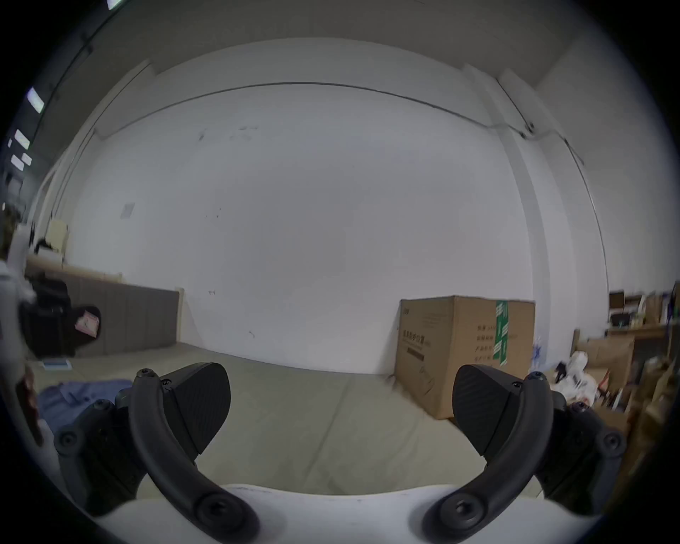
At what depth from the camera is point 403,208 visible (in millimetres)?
1371

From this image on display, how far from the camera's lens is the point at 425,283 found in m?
1.296

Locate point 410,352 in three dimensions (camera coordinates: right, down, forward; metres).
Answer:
(0.380, 0.429, 0.992)

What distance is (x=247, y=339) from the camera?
1164mm

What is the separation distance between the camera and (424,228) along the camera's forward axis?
4.458 feet

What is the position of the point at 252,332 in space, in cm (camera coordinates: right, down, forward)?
(-55.6, 38.0, 117.4)

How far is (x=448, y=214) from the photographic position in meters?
1.396

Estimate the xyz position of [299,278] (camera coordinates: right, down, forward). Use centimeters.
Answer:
(-25.6, 3.5, 124.9)

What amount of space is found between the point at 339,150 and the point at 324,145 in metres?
0.134

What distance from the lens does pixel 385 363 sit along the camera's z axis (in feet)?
3.930

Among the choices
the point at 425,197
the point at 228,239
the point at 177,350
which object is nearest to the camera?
the point at 177,350

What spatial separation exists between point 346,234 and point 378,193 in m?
0.406

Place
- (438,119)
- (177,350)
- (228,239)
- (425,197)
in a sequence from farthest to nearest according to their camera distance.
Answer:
(438,119)
(425,197)
(228,239)
(177,350)

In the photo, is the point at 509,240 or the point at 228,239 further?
the point at 509,240

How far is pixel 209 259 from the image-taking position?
122.5 centimetres

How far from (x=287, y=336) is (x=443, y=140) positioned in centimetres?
219.9

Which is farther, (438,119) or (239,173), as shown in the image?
(438,119)

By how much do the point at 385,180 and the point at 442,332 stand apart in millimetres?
1164

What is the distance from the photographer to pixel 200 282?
1196 mm

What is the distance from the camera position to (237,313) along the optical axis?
1.186 metres

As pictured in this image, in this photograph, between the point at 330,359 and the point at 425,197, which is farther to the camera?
the point at 425,197

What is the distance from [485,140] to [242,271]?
9.354 ft

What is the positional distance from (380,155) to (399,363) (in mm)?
1540
